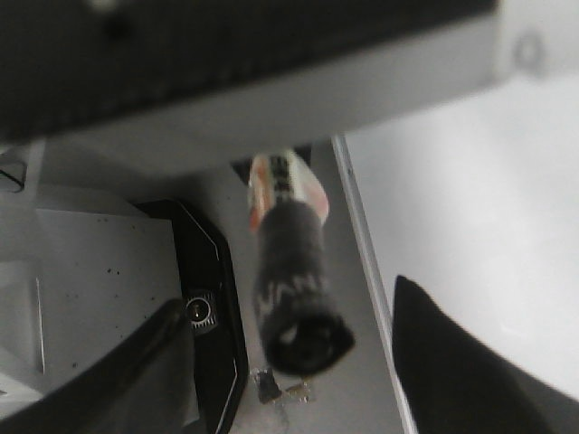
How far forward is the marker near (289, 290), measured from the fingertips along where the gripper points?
0.3 inches
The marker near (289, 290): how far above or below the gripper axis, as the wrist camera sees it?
up: 0.3 inches
